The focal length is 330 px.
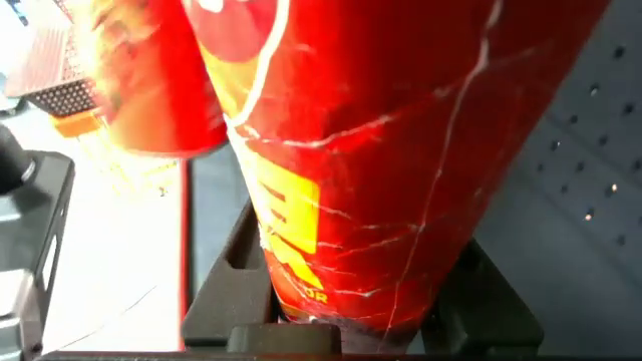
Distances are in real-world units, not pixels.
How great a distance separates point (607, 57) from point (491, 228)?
12.9cm

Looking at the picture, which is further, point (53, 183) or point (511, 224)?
point (53, 183)

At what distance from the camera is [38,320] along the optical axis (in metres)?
0.35

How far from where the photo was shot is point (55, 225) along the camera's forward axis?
412 millimetres

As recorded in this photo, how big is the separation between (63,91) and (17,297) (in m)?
0.40

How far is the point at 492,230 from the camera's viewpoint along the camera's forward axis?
9.74 inches

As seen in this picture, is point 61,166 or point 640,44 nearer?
point 640,44

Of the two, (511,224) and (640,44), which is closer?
(640,44)

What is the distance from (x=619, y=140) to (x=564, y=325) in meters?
0.11

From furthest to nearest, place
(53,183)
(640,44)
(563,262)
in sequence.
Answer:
(53,183)
(563,262)
(640,44)

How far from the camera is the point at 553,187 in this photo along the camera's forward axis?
8.82 inches

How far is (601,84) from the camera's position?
7.03 inches

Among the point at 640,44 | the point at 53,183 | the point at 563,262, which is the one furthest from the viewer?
the point at 53,183

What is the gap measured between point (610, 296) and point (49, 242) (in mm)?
544

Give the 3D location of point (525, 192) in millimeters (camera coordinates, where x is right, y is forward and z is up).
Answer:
(153, 243, -7)

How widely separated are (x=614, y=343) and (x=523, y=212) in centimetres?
9.0

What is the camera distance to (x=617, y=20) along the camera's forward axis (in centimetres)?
16.4

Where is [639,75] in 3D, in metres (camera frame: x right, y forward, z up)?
(0.159, 0.162, 0.053)

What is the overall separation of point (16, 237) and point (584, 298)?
0.55 m

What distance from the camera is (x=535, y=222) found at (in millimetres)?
235

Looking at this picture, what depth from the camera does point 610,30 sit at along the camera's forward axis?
0.552 feet

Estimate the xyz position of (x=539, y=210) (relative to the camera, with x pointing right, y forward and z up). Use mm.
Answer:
(158, 235, -20)

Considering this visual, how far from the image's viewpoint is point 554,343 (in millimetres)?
198
